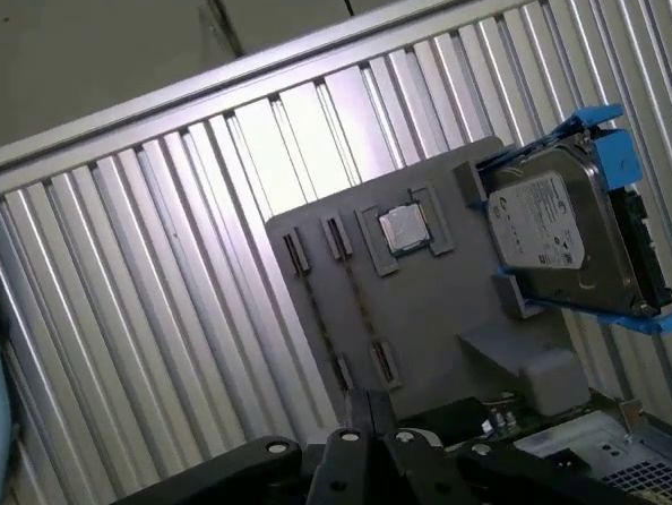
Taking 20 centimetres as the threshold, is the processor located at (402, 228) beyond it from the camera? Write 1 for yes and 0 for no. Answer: 1
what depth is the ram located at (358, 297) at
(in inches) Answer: approximately 14.2 inches
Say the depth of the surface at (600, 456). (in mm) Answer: approximately 333 millimetres
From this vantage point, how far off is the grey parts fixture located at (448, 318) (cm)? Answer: approximately 36.5 centimetres
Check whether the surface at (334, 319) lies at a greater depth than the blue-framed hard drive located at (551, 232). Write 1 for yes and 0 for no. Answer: 1
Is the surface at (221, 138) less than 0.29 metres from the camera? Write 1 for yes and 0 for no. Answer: 0
